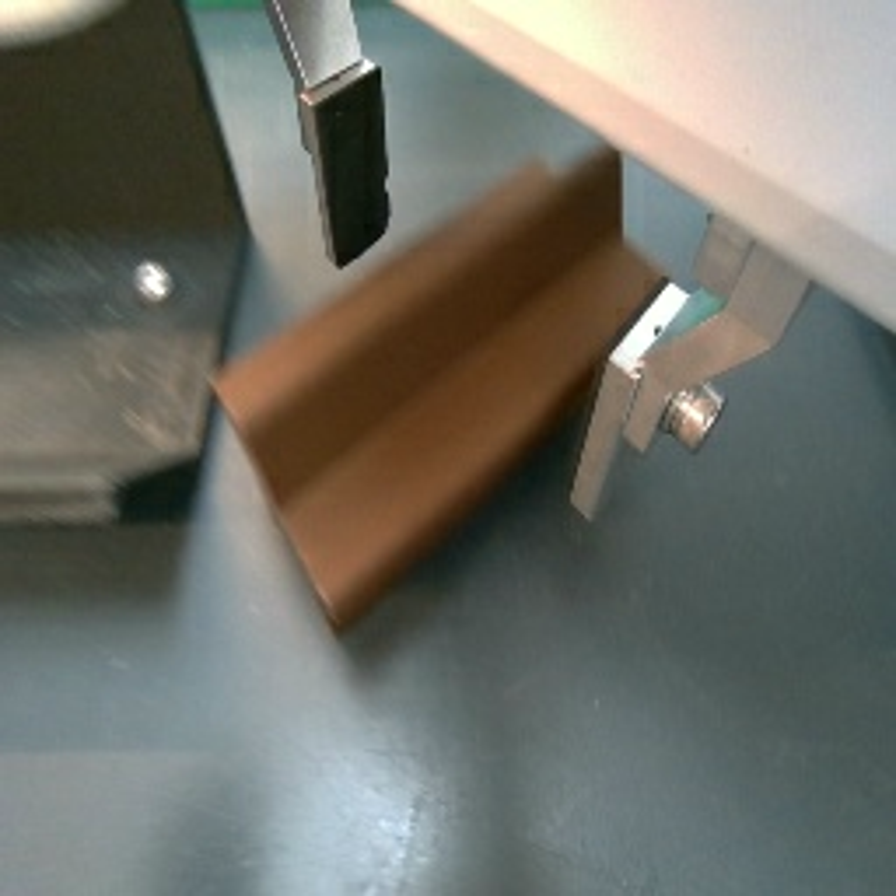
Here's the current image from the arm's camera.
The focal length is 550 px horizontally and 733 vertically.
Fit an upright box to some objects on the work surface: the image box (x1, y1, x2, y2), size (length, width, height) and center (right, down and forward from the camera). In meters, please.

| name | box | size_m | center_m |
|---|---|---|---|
| brown plastic profile | [217, 154, 662, 626] | [0.098, 0.046, 0.050] | [0.003, -0.011, 0.134] |

